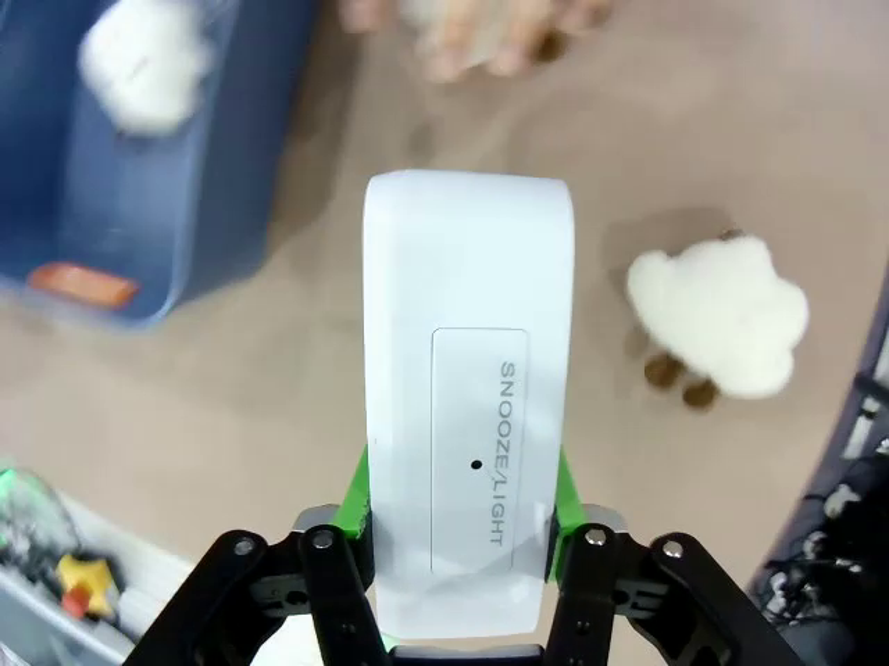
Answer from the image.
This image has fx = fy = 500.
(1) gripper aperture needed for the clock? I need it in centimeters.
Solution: 4.4
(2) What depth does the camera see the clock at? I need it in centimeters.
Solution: 11.0
